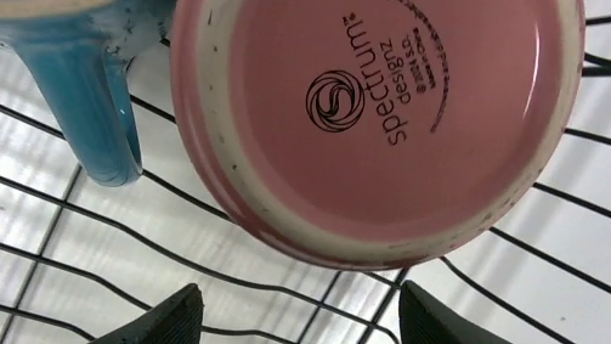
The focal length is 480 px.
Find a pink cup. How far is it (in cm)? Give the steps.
Pixel: (374, 90)
Edge pixels: (175, 104), (571, 104)
Size in pixels = 571 - 175 = 396 px
Actual size: about 7.9 cm
Depth = focal length * actual size / size in pixels = 480 * 7.9 / 396 = 9.6 cm
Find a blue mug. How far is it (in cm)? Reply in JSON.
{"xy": [78, 5], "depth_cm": 8.6}
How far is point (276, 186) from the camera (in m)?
0.092
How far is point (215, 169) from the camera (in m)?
0.090
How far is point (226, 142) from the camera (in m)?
0.087
